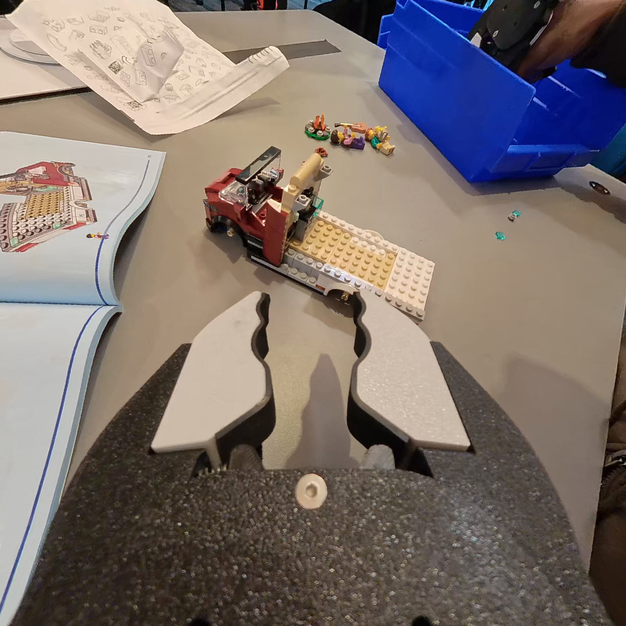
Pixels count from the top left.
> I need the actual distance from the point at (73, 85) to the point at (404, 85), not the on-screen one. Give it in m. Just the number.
0.420
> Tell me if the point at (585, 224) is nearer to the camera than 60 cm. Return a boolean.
true
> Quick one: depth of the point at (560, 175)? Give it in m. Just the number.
0.412
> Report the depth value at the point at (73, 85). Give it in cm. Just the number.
27.2
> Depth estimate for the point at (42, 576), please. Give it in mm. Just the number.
43
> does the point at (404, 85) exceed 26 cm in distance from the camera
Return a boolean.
true
